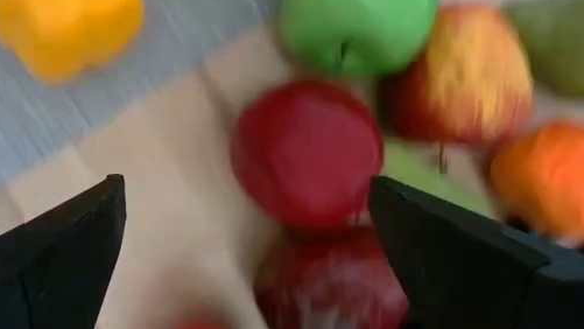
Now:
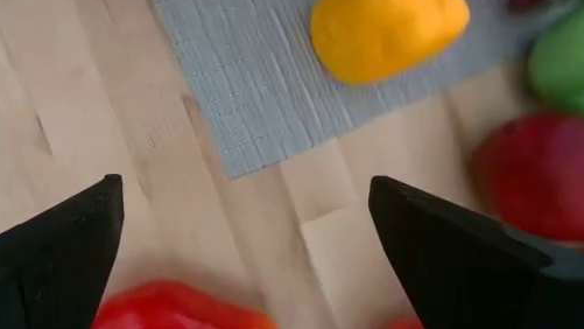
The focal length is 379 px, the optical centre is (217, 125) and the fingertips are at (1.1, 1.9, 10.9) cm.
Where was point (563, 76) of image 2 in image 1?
[297, 35]
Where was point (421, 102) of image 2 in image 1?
[169, 84]
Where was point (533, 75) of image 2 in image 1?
[283, 35]
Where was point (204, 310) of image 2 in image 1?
out of view
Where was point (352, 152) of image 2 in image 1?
[96, 157]
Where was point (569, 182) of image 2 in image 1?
[295, 166]
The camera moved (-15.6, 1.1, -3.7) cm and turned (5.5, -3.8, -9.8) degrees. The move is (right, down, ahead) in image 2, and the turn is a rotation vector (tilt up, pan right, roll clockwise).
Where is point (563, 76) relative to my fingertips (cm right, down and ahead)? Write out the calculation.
Match in image 1: (297, 35)
Lens distortion: small
Corrected for the turn = (297, 35) rotated by (-5.5, 3.8, 9.8) degrees = (333, 88)
Shift in x = 333 − 563 = -230 px
Pixels from centre = 333 − 217 = 116 px
Depth = (focal length × move right − pixels from centre × move ahead) ÷ shift = (379 × (-15.6) − 116 × (-3.7)) ÷ (-230) = (-5912.4 − (-429.2)) ÷ (-230) = -5483.2 ÷ (-230) = 23.8 cm
Right of the camera ≈ 22.1 cm
Down from the camera ≈ -3.1 cm
Offset = (right, down, depth) − fingertips = (22.1, -3.1, 23.8) − (1.1, 1.9, 10.9) = (21.0, -5.0, 12.9) cm
Between the fingers? no
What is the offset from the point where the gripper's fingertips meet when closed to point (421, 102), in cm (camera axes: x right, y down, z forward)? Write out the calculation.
Match in image 1: (169, 84)
Lens distortion: small
Corrected for the turn = (169, 84) rotated by (-5.5, 3.8, 9.8) degrees = (199, 115)
Shift in x = 199 − 421 = -222 px
Pixels from centre = 199 − 217 = -18 px
Depth = (focal length × move right − pixels from centre × move ahead) ÷ shift = (379 × (-15.6) − (-18) × (-3.7)) ÷ (-222) = (-5912.4 − 66.6) ÷ (-222) = -5979 ÷ (-222) = 26.9 cm
Right of the camera = (x − centre x) × depth ÷ focal length = (421 − 217) × 26.9 ÷ 379 = 14.5 cm
Down from the camera = (y − centre y) × depth ÷ focal length = (102 − 125) × 26.9 ÷ 379 = -1.6 cm
Offset = (right, down, depth) − fingertips = (14.5, -1.6, 26.9) − (1.1, 1.9, 10.9) = (13.4, -3.5, 16.0) cm
Between the fingers? no
